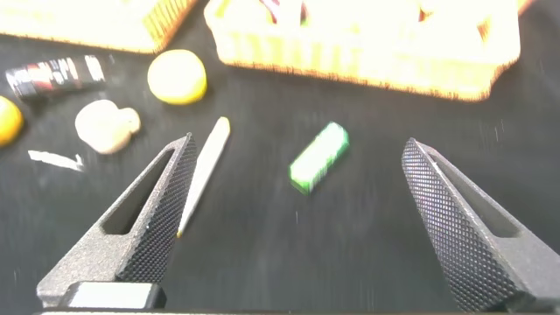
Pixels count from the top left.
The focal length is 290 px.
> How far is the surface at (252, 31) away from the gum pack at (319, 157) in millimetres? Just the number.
198
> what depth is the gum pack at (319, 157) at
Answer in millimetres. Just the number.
329
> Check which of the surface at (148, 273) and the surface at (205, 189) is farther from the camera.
surface at (205, 189)
